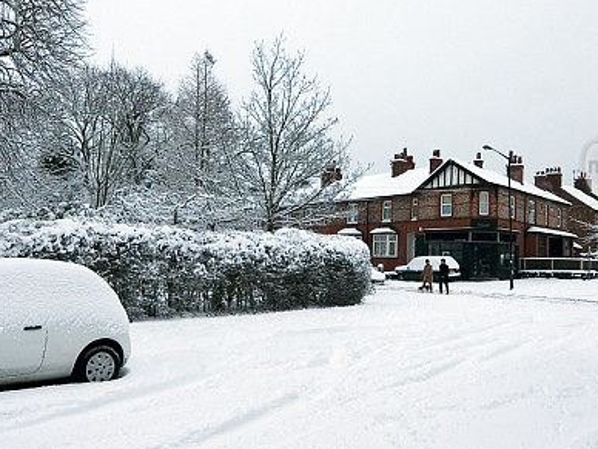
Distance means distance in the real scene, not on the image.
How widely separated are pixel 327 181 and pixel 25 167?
13.3 metres

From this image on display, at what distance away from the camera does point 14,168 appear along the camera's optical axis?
17941 mm

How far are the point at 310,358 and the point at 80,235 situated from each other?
5.99 m

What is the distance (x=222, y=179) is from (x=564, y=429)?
64.7 feet

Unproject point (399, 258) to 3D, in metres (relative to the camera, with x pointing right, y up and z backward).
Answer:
(8.20, -2.62, -53.32)

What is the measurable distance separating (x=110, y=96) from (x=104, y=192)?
6525 millimetres

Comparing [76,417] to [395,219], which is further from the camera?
[395,219]

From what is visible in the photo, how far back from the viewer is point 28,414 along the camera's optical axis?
6.95 meters

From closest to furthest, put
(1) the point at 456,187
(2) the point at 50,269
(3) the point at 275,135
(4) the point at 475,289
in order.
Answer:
(2) the point at 50,269, (3) the point at 275,135, (4) the point at 475,289, (1) the point at 456,187

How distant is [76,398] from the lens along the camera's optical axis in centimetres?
755

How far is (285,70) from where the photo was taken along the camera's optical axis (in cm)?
2544

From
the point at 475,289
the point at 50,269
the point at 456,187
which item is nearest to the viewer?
the point at 50,269

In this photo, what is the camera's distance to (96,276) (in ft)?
29.2

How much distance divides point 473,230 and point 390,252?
848 centimetres

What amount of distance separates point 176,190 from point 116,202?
309 cm

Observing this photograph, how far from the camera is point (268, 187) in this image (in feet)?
82.4

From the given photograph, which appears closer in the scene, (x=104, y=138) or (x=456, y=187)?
(x=104, y=138)

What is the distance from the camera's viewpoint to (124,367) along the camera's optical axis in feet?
30.0

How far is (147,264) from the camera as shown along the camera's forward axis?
14993 mm

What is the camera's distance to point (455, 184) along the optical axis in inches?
1975

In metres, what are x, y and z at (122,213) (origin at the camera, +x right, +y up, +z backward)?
(-5.66, 0.40, -21.16)

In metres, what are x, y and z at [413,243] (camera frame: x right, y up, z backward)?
(9.30, -1.38, -53.03)

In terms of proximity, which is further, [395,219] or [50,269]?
[395,219]
